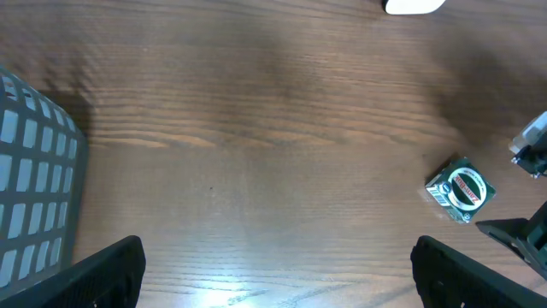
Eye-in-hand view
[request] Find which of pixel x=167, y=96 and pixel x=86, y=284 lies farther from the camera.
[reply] Between pixel x=167, y=96 and pixel x=86, y=284, the object deeper in the scene is pixel x=167, y=96.
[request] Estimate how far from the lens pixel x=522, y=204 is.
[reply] The depth of pixel x=522, y=204 is 392mm.
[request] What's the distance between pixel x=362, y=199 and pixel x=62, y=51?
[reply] As the crow flies, pixel x=362, y=199 to pixel x=62, y=51 is 453mm.
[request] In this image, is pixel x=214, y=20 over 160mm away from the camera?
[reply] yes
